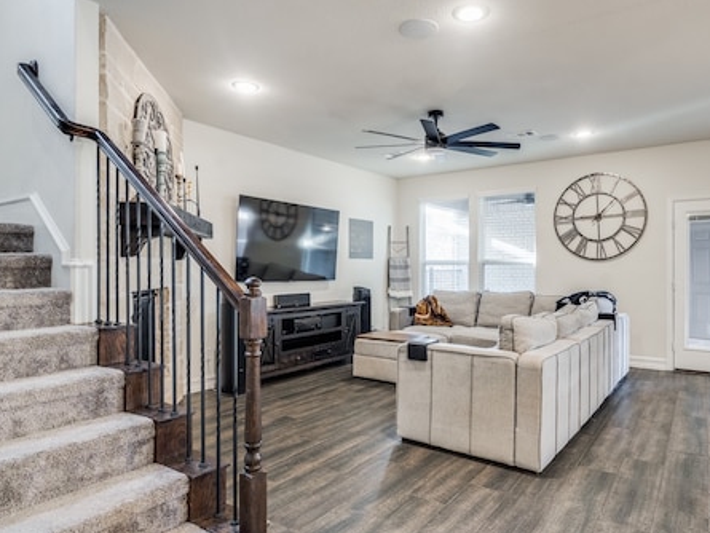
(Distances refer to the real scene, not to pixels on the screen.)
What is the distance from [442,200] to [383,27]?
176 inches

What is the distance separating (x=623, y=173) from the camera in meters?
5.50

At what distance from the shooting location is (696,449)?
9.92 feet

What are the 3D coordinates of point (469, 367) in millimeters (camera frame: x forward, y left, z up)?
(2983, -732, -635)

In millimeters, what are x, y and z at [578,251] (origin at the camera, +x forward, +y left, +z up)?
(5830, -2836, 195)

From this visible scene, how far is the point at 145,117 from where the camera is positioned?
356 cm

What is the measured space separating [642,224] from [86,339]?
558 centimetres

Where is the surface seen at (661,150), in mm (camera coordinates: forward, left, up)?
(5261, -3580, 1352)

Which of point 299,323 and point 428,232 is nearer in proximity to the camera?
point 299,323

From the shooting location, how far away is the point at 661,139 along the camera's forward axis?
5.00 meters

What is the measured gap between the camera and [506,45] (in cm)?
300

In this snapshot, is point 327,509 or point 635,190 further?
point 635,190

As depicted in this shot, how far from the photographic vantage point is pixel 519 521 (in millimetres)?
2269

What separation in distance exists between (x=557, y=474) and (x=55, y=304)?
2.88m

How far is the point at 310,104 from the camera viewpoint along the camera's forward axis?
4.31 m

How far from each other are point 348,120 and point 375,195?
2.56m

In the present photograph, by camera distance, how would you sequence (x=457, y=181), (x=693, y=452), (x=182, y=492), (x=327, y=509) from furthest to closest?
1. (x=457, y=181)
2. (x=693, y=452)
3. (x=327, y=509)
4. (x=182, y=492)

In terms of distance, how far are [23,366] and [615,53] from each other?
3729 mm

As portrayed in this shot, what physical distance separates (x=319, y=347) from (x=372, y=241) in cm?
212

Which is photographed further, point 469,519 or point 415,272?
point 415,272

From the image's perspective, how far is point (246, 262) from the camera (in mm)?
5275

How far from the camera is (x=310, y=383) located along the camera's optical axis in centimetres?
497

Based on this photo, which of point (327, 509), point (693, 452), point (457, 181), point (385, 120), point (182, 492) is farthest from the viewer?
point (457, 181)
